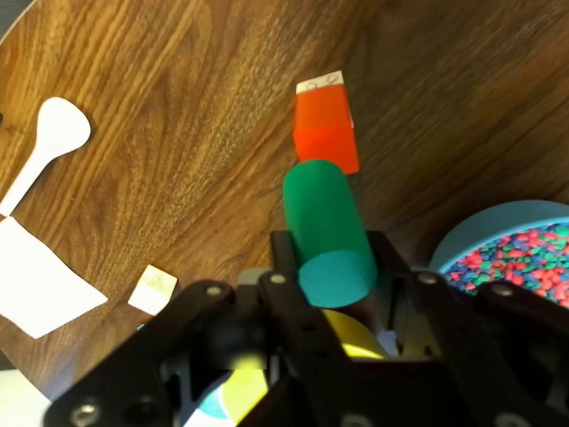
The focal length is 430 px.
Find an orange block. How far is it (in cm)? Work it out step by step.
Pixel: (323, 128)
Edges: (293, 132), (351, 121)
Span in the image = √((351 − 293)² + (132 − 121)²) = 59 px
Physical span ≈ 2.9 cm
Distance = focal length × physical span / span in the image = 430 × 2.9 / 59 = 21.1 cm
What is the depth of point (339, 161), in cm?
22.3
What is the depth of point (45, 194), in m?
0.374
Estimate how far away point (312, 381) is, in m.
0.079
